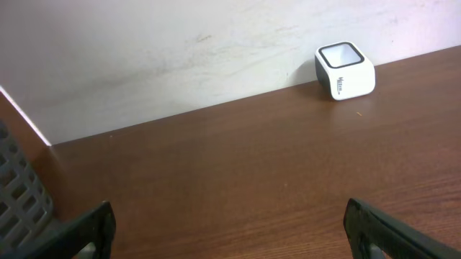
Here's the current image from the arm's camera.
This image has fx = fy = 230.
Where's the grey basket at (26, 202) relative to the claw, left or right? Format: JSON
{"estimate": "left"}

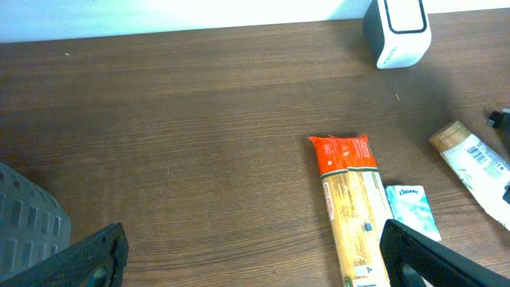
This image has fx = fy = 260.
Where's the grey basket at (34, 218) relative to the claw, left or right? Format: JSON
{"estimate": "left"}

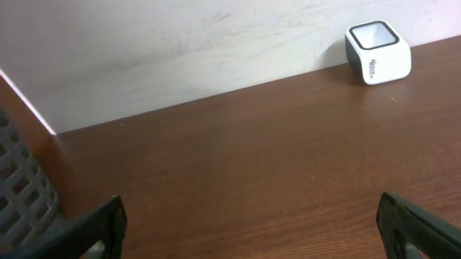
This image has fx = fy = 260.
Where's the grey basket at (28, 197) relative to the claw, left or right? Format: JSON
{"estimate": "left"}

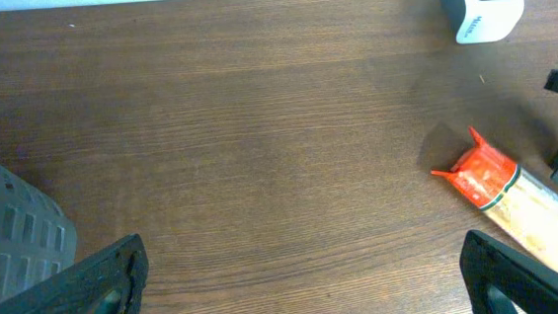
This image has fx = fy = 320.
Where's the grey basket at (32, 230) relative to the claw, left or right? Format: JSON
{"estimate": "left"}

